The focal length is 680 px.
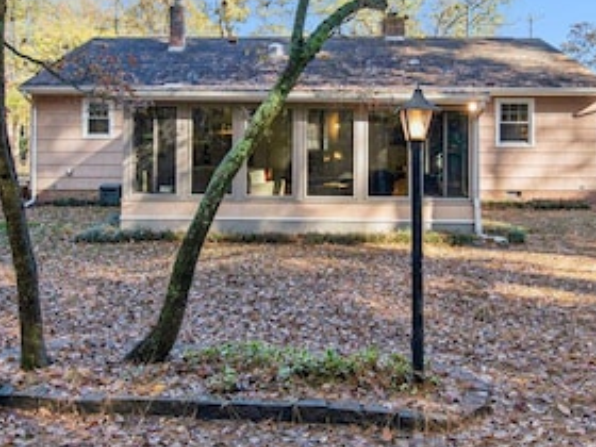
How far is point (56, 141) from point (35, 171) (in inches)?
36.5

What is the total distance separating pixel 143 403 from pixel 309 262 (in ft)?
19.0

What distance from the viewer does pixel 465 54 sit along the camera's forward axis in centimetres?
1840

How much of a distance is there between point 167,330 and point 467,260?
6.10m

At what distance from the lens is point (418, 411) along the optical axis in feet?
14.6

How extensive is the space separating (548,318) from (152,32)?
30.7m

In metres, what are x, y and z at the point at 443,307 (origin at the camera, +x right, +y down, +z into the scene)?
(1.68, 0.96, 7.59)

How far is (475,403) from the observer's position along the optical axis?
462cm

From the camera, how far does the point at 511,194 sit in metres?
17.5

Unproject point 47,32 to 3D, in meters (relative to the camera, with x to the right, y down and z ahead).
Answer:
(-9.68, -7.56, 28.16)

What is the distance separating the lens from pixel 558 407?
4.67 metres

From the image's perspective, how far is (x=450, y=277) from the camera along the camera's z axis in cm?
917

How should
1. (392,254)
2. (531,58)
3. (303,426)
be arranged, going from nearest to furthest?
(303,426)
(392,254)
(531,58)

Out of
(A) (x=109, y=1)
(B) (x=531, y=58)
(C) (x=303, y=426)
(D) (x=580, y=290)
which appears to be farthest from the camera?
(A) (x=109, y=1)

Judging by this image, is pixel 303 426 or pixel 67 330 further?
pixel 67 330

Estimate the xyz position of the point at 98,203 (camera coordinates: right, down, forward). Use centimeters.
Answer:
(-500, -54, 1832)

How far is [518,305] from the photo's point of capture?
7.62 meters

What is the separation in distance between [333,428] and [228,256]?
6914 millimetres

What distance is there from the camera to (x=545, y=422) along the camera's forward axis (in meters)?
4.42

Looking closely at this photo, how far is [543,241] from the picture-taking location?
12189 mm

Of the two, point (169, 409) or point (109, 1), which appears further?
point (109, 1)

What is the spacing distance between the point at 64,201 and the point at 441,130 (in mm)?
10369

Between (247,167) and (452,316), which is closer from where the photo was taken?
(452,316)
